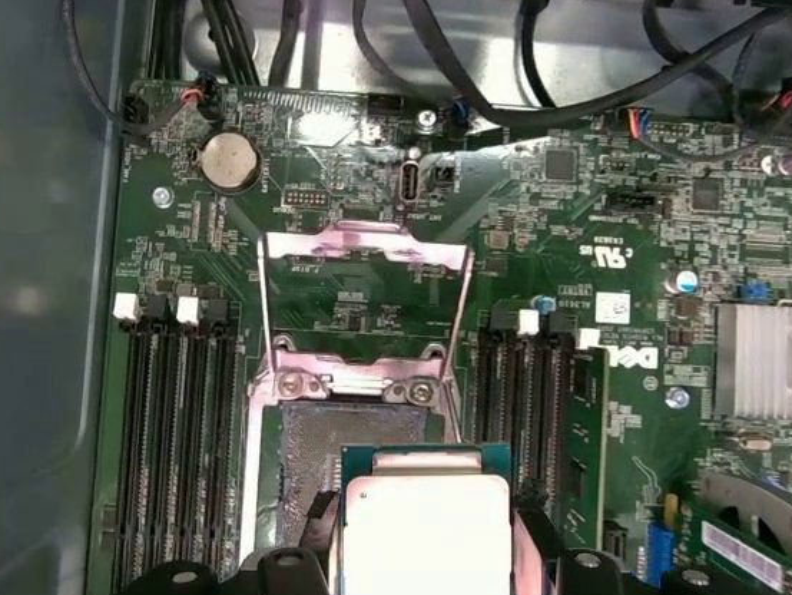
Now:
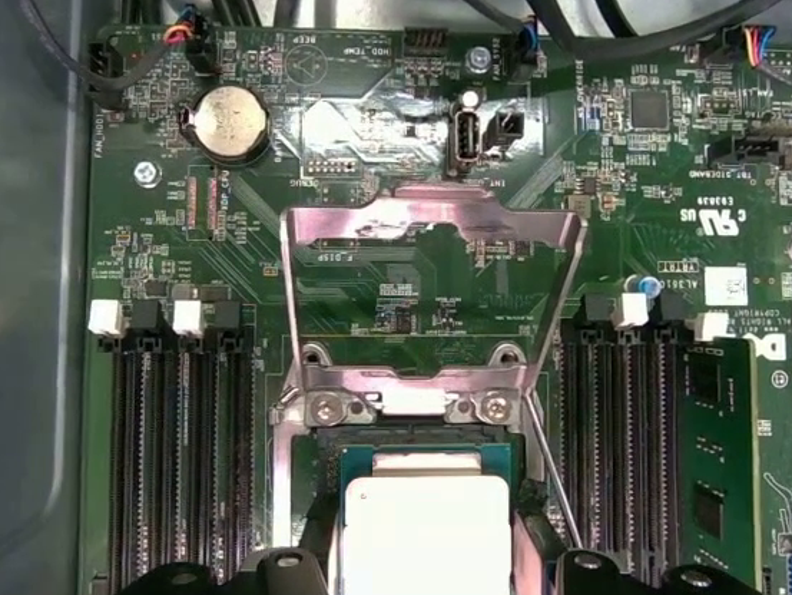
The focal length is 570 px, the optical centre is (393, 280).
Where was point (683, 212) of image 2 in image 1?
[582, 248]
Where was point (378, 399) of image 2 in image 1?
[330, 380]
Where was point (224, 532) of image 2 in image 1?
[206, 477]
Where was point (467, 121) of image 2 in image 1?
[410, 170]
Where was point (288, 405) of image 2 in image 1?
[261, 381]
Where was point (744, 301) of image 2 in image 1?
[626, 320]
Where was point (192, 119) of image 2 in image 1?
[199, 157]
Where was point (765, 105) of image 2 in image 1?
[653, 166]
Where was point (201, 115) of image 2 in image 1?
[206, 155]
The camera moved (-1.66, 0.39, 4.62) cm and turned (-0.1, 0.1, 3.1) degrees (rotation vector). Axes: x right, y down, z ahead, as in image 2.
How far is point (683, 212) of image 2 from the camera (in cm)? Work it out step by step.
In image 1: (582, 248)
Lens distortion: small
With the camera's turn undone = (582, 248) rotated by (0.1, -0.1, -3.1) degrees = (579, 237)
Disparity in x = 579 - 683 = -104 px
Pixels from centre = 579 - 393 = 186 px
Depth = (focal length * move right - pixels from centre * move ahead) / disparity = (570 * (-1.66) - 186 * 4.62) / (-104) = (-946.2 - 859.32) / (-104) = -1805.52 / (-104) = 17.4 cm
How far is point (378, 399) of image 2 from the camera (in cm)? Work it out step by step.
In image 1: (330, 380)
Lens distortion: small
With the camera's turn undone = (330, 380) rotated by (0.1, -0.1, -3.1) degrees = (334, 382)
Disparity in x = 334 - 378 = -44 px
Pixels from centre = 334 - 393 = -59 px
Depth = (focal length * move right - pixels from centre * move ahead) / disparity = (570 * (-1.66) - (-59) * 4.62) / (-44) = (-946.2 - (-272.58)) / (-44) = -673.62 / (-44) = 15.3 cm
